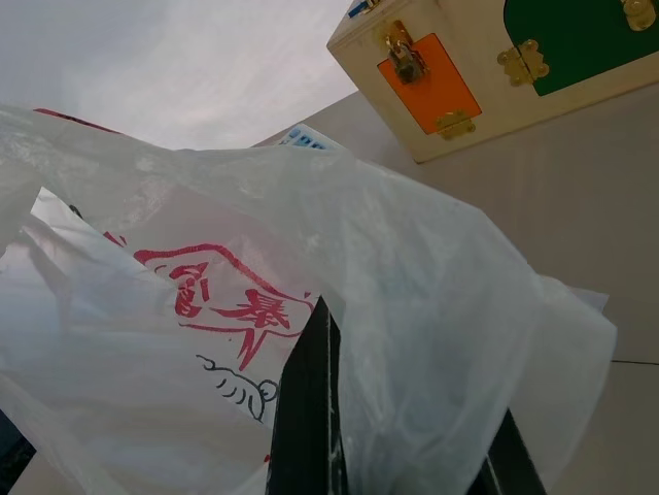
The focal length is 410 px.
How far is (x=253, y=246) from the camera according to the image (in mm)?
130

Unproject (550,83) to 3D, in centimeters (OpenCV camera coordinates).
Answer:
(15.9, -11.6, 28.1)

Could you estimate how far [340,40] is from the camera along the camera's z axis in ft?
1.00

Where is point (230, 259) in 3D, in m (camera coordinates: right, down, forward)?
(-0.031, 0.004, 0.133)

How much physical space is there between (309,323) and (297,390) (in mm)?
13

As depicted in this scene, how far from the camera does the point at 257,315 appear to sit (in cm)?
13.5

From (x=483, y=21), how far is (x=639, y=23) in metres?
0.09

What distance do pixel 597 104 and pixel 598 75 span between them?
0.02 metres

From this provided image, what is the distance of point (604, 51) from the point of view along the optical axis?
0.25m

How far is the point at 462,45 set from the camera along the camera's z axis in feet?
0.92

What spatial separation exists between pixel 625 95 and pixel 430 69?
0.13 meters

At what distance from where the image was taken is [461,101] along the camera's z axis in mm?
315

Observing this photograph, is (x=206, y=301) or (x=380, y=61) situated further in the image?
(x=380, y=61)

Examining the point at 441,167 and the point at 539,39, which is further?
the point at 441,167

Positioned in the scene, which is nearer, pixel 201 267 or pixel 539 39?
pixel 201 267

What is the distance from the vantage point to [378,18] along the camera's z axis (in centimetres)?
28.5

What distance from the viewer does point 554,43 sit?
0.26 meters

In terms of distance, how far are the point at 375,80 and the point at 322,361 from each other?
0.977 feet

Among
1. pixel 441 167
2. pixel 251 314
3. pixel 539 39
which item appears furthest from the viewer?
pixel 441 167

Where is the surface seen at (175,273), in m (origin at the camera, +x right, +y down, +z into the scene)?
(-0.051, 0.009, 0.140)

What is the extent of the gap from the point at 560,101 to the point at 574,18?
61mm

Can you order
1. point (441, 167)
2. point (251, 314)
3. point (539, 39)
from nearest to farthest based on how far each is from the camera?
point (251, 314) < point (539, 39) < point (441, 167)

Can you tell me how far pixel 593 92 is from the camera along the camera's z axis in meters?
0.28
